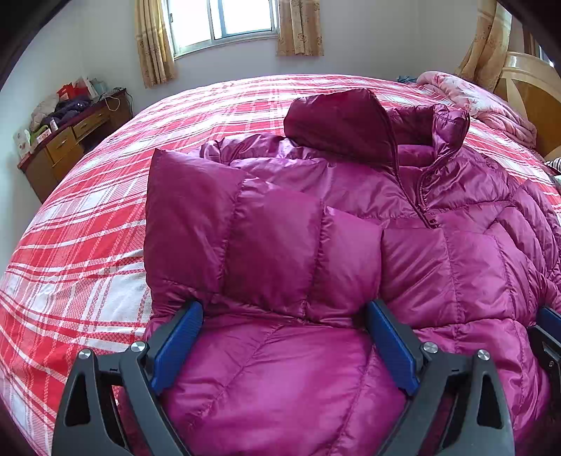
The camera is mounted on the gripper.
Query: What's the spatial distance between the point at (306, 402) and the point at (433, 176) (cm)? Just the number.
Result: 19.8
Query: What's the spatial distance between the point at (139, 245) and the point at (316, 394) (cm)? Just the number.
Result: 17.3
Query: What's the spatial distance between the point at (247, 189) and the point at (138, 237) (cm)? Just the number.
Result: 13.1
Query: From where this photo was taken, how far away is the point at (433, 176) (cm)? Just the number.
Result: 15.4
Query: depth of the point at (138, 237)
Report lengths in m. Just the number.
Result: 0.166
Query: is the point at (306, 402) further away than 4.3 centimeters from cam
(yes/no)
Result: yes
